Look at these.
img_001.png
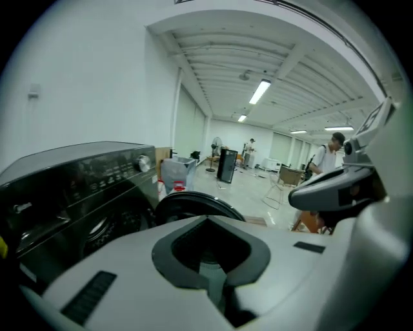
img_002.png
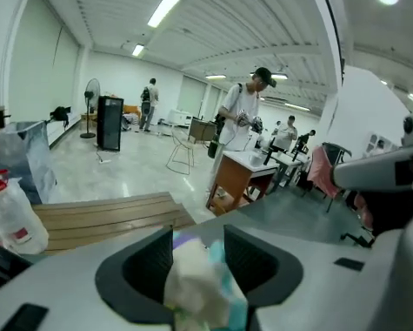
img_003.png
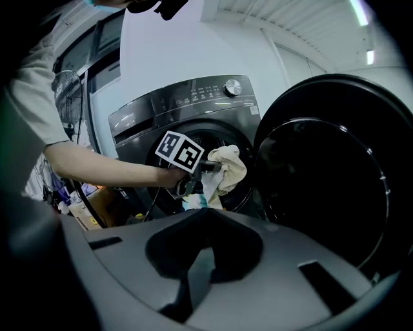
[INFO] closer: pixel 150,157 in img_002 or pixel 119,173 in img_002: Pixel 119,173 in img_002
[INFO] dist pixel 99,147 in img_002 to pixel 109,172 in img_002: 3.8 feet
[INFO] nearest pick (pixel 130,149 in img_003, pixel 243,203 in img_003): Pixel 130,149 in img_003
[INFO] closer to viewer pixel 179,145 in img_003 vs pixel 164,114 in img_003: Pixel 179,145 in img_003
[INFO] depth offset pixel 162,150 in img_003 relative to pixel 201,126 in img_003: -0.4 feet
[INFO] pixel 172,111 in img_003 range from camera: 0.9 feet
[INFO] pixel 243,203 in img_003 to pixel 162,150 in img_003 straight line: 1.4 feet
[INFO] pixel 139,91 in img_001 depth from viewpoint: 2.9 feet
